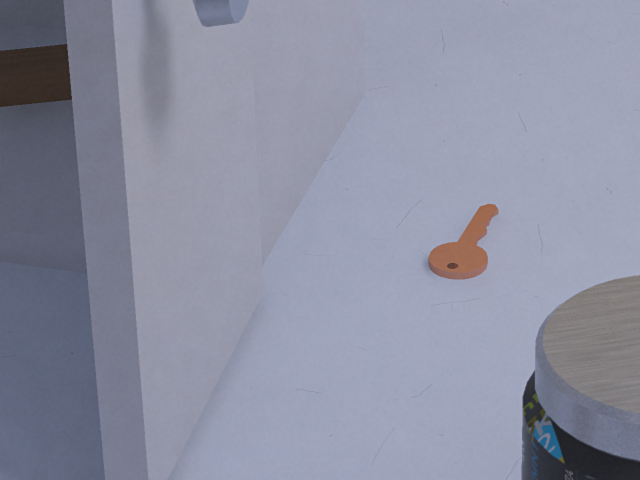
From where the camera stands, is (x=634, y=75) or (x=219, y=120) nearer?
(x=219, y=120)

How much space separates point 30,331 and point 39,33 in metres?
0.201

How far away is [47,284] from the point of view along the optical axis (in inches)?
36.59

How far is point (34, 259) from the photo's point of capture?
93.9cm

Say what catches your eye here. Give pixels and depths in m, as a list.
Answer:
- key [464, 250]: 0.935 m

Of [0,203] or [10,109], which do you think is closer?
[0,203]

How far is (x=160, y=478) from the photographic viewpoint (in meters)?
0.816

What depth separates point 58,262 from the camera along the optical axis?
936mm

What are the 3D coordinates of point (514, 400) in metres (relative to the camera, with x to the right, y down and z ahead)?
(0.063, 0.052, 0.860)

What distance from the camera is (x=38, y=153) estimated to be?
983 mm

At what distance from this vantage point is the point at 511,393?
0.864 metres

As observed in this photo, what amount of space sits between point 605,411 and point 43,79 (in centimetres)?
39.7

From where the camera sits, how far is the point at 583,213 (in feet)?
3.152

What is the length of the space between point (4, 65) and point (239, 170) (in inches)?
7.15

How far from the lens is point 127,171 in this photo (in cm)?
75.0

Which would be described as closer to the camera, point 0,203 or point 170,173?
point 170,173

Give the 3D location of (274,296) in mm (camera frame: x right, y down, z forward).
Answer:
(-16, 20, 918)

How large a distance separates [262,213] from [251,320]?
0.043m
